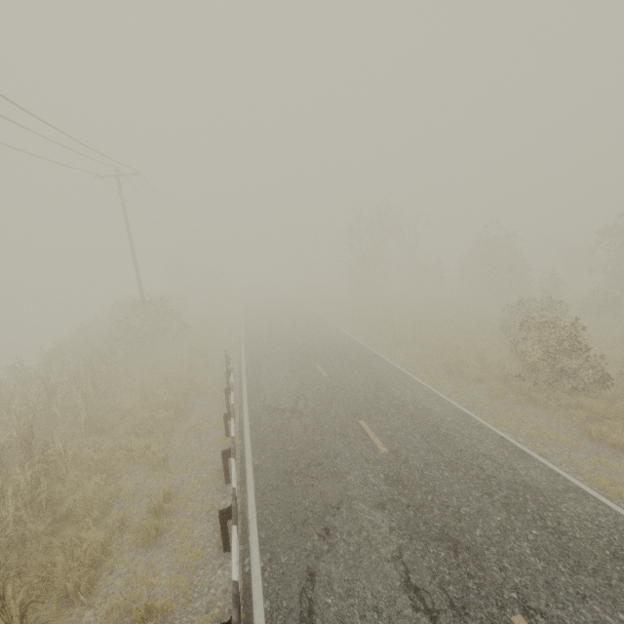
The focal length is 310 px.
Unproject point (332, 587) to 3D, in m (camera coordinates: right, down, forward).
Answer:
(0.35, 4.58, 5.18)

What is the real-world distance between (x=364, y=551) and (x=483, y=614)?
1933 millimetres

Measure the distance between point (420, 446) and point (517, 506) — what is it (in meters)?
2.53

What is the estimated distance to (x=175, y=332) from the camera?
2295cm

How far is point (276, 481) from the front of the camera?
7.80 metres

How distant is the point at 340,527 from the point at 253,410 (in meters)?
6.00

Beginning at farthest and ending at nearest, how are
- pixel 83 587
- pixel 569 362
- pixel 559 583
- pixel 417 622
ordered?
pixel 569 362
pixel 83 587
pixel 559 583
pixel 417 622

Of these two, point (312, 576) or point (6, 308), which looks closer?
point (312, 576)

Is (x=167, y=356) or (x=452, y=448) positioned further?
(x=167, y=356)

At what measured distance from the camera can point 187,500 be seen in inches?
301

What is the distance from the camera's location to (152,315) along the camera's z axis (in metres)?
22.1

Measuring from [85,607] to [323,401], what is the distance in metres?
7.88

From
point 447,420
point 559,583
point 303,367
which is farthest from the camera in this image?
point 303,367

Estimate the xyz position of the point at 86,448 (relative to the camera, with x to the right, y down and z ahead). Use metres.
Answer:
(-7.45, 4.49, 10.30)

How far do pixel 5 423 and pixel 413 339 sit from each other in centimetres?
1951

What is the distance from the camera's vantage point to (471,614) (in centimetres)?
461

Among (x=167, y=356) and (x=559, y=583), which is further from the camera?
(x=167, y=356)

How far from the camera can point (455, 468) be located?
25.2 ft

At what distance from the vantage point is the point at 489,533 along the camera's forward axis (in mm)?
5883

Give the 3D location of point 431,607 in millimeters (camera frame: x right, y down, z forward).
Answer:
(1815, 4498, 4742)

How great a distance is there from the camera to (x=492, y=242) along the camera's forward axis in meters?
32.8
